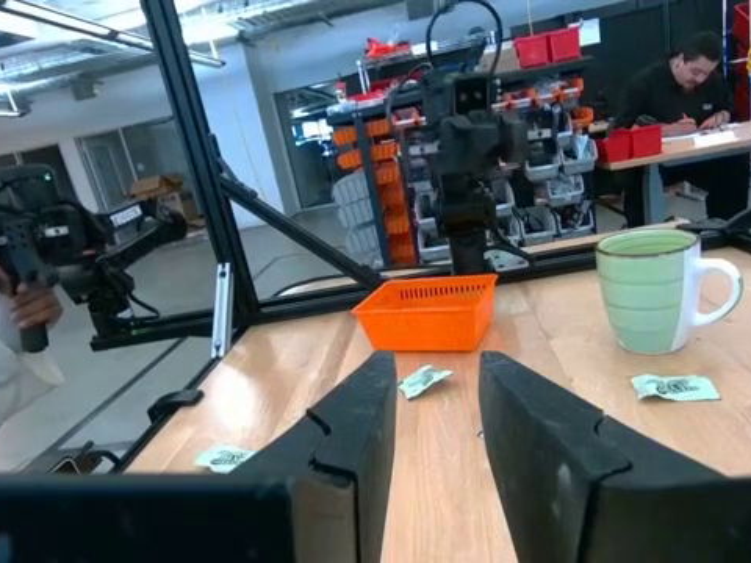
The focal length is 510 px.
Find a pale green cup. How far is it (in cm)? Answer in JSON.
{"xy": [653, 266], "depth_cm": 43.4}
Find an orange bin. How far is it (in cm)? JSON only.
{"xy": [423, 315], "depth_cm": 55.9}
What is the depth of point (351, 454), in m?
0.063
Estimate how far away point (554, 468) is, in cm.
6.8
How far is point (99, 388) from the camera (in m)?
2.913
